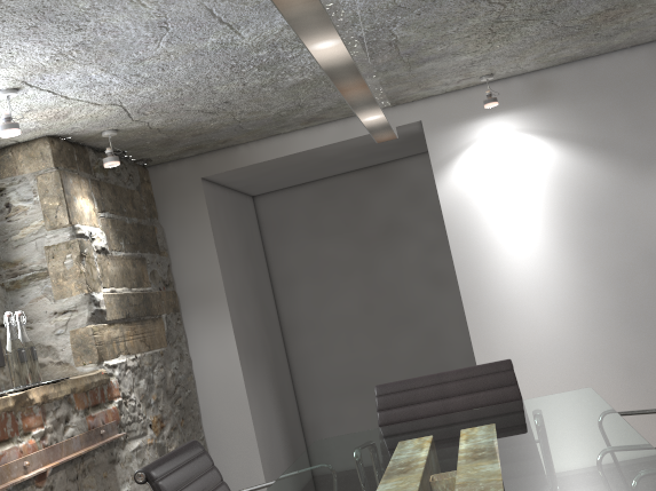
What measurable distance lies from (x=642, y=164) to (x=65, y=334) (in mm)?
3116

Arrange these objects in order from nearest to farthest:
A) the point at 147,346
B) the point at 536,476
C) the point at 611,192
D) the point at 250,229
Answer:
1. the point at 536,476
2. the point at 147,346
3. the point at 611,192
4. the point at 250,229

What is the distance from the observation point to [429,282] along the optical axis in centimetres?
696

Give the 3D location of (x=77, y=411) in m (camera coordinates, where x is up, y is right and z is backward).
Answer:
(-0.67, -1.01, -4.05)

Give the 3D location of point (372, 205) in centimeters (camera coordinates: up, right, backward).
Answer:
(28, 31, -703)

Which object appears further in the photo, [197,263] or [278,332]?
[278,332]

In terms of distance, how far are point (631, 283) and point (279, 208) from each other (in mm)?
2612

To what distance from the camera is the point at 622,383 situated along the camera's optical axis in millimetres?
5440

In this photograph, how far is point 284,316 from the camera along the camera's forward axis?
710 cm

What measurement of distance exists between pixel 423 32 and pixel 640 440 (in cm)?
238

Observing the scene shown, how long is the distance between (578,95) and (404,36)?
66.8 inches

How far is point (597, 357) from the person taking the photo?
17.9ft

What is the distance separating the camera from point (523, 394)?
5.51 metres

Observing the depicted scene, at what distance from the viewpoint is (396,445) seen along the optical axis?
9.41 ft

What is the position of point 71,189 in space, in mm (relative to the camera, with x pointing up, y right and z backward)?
(254, -1161, -4563)

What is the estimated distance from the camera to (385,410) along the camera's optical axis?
343 centimetres

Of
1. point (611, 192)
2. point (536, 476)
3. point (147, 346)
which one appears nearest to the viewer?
point (536, 476)

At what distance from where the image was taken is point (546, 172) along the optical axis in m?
5.53

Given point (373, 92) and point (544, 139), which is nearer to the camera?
point (373, 92)

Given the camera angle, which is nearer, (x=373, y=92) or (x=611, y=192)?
(x=373, y=92)

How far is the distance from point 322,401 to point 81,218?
115 inches

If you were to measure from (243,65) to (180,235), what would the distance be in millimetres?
1935

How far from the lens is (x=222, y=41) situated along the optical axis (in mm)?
3667
